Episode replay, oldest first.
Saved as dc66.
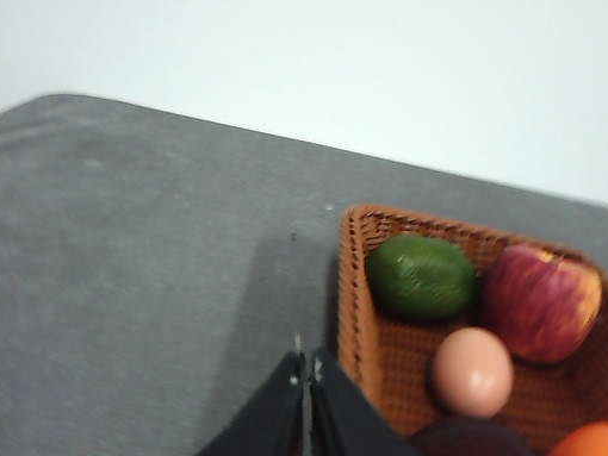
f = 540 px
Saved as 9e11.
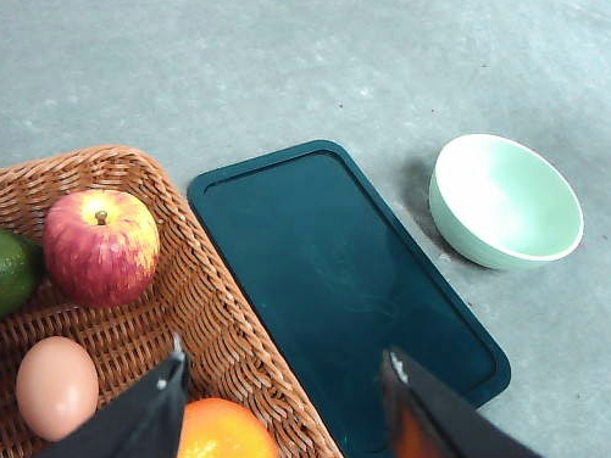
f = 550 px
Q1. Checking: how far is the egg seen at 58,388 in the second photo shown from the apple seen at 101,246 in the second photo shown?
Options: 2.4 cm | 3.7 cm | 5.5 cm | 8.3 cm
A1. 8.3 cm

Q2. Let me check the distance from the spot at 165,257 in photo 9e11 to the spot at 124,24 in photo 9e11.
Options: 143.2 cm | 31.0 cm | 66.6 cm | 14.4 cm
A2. 31.0 cm

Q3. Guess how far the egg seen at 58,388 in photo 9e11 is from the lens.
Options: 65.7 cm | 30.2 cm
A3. 30.2 cm

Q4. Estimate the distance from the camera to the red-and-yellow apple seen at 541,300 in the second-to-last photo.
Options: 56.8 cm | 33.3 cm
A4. 33.3 cm

